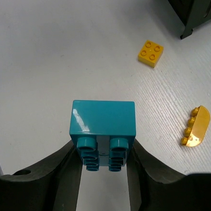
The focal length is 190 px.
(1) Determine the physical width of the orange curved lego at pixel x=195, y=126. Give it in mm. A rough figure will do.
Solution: 29
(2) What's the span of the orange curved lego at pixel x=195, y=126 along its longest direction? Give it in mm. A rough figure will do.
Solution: 62
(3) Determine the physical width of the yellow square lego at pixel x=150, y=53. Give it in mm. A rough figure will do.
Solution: 32
